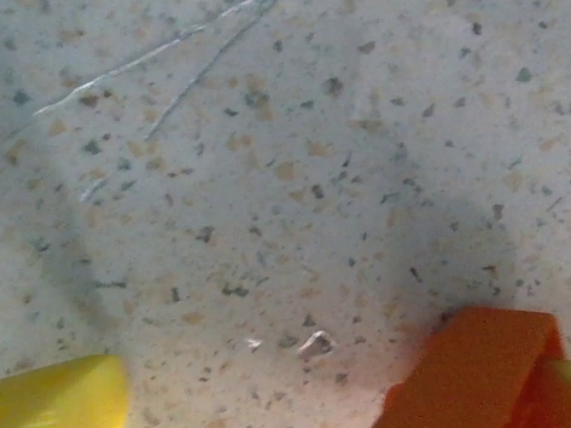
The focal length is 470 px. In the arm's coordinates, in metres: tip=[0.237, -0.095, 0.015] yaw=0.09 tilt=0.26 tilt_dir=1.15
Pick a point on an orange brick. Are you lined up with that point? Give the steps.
Orange brick: pixel (464, 403)
Going straight down, the gripper lands at: (324, 381)
Offset right in the picture: about 0.021 m
Offset up in the picture: about 0.006 m (measured in the arm's xy plane; from this camera angle, the point appears below the landing spot)
Picture right, in the arm's axes = (cos(yaw), sin(yaw)) = (cos(0.09), sin(0.09)) = (0.996, 0.090)
Picture up, in the arm's axes = (-sin(yaw), cos(yaw)) = (-0.090, 0.996)
Move = offset right * picture right + offset up * picture up = 0.021 * (0.996, 0.090) + 0.006 * (-0.090, 0.996) = (0.020, 0.008) m
New position = tip + move = (0.237, -0.095) + (0.020, 0.008) = (0.257, -0.087) m
Length of the move = sqrt(0.020^2 + 0.008^2) = 0.022 m
Lined up (within 0.02 m)? 0.022 >= 0.02, so no
